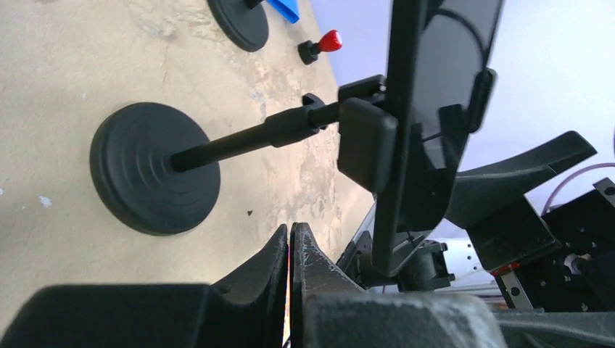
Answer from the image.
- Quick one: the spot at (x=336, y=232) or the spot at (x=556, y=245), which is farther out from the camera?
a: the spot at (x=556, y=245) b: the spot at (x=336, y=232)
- b
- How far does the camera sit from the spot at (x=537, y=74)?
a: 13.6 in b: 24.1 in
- b
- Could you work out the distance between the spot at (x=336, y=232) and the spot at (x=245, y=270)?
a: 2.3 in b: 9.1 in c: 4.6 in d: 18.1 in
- d
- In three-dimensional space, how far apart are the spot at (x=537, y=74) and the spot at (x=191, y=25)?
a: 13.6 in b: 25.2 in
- b
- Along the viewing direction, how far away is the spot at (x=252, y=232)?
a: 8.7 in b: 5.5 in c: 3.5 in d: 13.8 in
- d
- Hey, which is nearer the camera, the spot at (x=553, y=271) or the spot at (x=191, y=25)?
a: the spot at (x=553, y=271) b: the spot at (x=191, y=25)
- a
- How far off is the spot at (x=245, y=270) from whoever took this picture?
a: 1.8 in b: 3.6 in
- b
